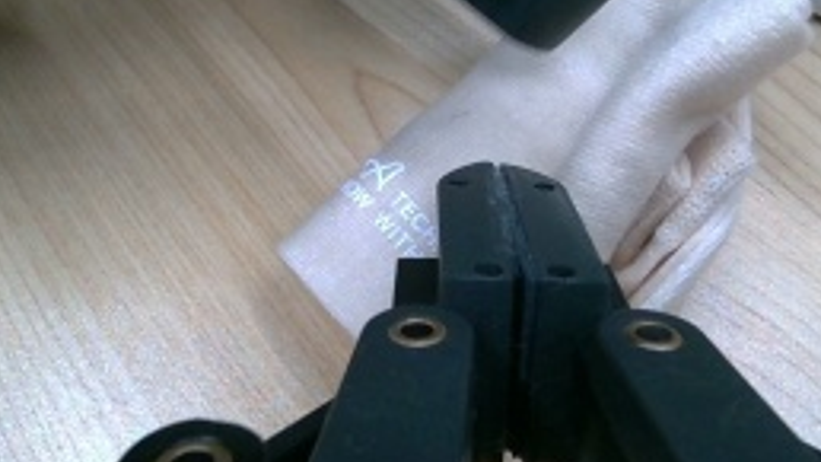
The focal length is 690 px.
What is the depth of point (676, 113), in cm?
10.4
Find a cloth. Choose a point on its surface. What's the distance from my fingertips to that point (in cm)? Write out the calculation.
Where the fingertips would meet: pixel (492, 240), depth ≈ 11.2 cm
Cloth: pixel (615, 113), depth ≈ 10.6 cm
Forward = object depth − fingertip depth = 10.6 − 11.2 = -0.6 cm
Right of the fingertips ≈ 1.8 cm
Down from the fingertips ≈ -2.0 cm
Total distance = √(forward² + right² + down²) = √((-0.6)² + 1.8² + (-2.0)²) = 2.8 cm
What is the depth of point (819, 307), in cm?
12.4
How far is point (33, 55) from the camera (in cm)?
16.0
